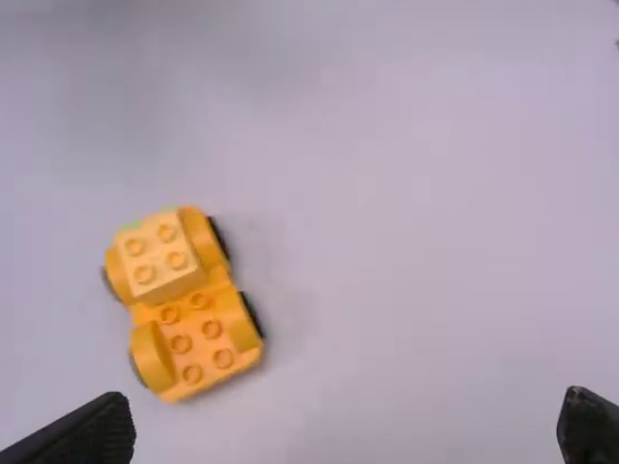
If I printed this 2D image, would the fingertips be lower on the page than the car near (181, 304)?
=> Yes.
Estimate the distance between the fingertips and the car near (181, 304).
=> The gap from the gripper tips to the car near (181, 304) is around 14.9cm.
